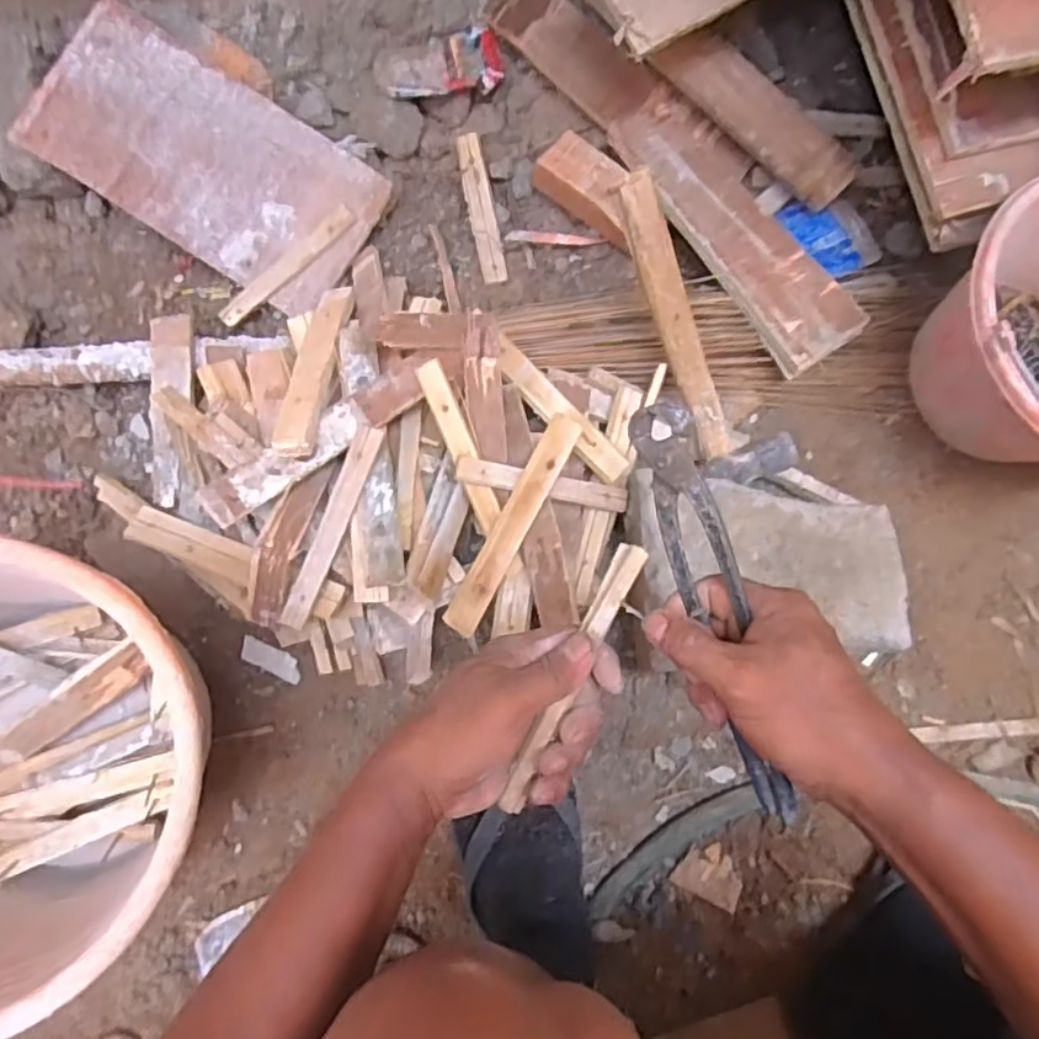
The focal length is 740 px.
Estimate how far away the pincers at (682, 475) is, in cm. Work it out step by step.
Edges: (653, 405), (784, 828)
Physical span ~ 23.1 cm
Apparent span = sqrt((784 - 653)**2 + (828 - 405)**2) = 443 px
Depth = focal length * physical span / apparent span = 740 * 23.1 / 443 = 38.6 cm
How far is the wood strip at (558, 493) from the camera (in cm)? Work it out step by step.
Edges: (456, 468), (627, 501)
Physical span ~ 14.5 cm
Apparent span = sqrt((627 - 456)**2 + (501 - 468)**2) = 174 px
Depth = focal length * physical span / apparent span = 740 * 14.5 / 174 = 61.7 cm
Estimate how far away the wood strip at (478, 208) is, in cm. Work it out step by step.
Edges: (466, 133), (496, 283)
Physical span ~ 15.2 cm
Apparent span = sqrt((496 - 466)**2 + (283 - 133)**2) = 153 px
Depth = focal length * physical span / apparent span = 740 * 15.2 / 153 = 73.5 cm
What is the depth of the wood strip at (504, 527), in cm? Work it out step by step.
Edges: (570, 419), (455, 631)
Physical span ~ 19.6 cm
Apparent span = sqrt((570 - 455)**2 + (631 - 419)**2) = 241 px
Depth = focal length * physical span / apparent span = 740 * 19.6 / 241 = 60.2 cm
